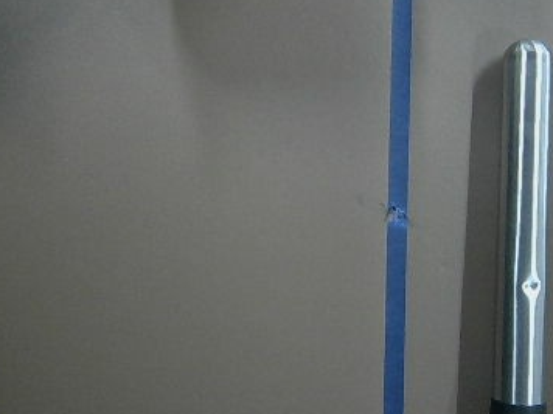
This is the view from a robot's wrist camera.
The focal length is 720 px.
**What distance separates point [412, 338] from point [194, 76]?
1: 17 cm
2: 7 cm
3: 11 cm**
1: 17 cm

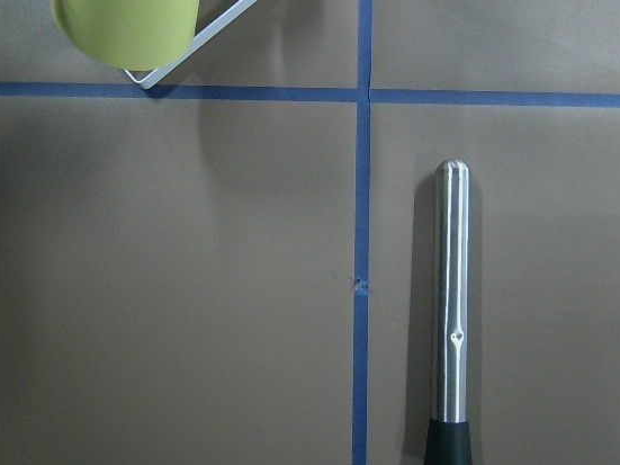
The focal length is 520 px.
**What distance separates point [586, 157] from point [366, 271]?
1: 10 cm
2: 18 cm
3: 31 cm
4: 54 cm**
2: 18 cm

